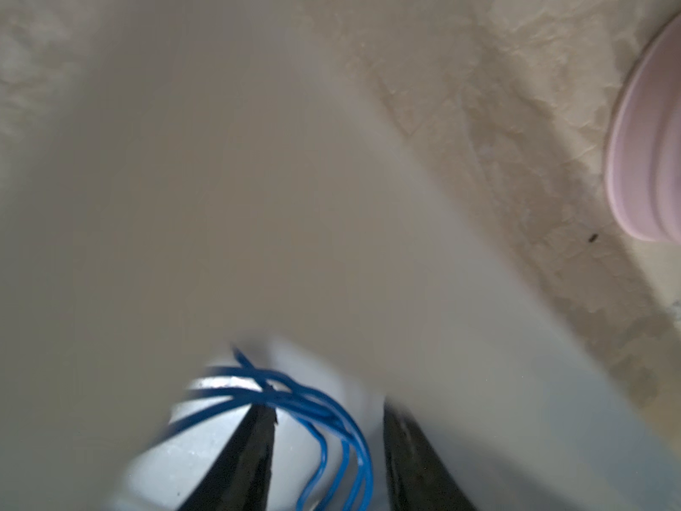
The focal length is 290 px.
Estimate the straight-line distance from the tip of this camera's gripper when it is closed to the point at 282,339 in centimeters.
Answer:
2.6

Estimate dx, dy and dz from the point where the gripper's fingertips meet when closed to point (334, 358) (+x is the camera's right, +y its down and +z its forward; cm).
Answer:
(0.2, -1.3, 1.2)

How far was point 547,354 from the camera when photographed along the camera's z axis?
0.15m

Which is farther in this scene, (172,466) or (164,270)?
(172,466)

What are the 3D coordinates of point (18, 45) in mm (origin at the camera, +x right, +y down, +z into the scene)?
(-75, -46, 61)

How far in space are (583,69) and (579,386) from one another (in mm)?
149

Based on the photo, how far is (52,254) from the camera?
0.07 meters

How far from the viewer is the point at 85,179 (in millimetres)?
73

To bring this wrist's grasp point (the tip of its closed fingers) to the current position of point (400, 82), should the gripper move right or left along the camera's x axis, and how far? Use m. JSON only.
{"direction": "right", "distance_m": 0.023}

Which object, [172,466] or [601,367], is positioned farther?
[601,367]

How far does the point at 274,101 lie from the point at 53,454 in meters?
0.13

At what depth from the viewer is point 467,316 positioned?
0.12 m

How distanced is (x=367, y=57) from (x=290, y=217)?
0.05 metres

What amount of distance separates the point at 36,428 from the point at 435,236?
0.14 meters

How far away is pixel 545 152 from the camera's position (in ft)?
0.37

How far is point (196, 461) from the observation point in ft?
0.35

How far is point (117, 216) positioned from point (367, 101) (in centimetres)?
7.9

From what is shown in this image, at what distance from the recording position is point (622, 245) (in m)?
0.14

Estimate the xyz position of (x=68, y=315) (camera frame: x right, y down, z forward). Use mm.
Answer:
(-80, 16, 81)

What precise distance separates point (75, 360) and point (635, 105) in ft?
0.69

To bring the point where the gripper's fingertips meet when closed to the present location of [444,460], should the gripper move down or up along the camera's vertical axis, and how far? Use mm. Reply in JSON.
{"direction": "down", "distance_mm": 47}

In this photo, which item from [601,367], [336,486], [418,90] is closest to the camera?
[418,90]

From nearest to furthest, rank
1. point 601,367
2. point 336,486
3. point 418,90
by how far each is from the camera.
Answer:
point 418,90 < point 336,486 < point 601,367

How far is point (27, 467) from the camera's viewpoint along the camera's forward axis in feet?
0.29

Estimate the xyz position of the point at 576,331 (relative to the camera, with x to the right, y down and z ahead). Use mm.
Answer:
(118, 35, 150)

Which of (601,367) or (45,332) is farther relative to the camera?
(601,367)

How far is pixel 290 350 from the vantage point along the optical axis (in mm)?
102
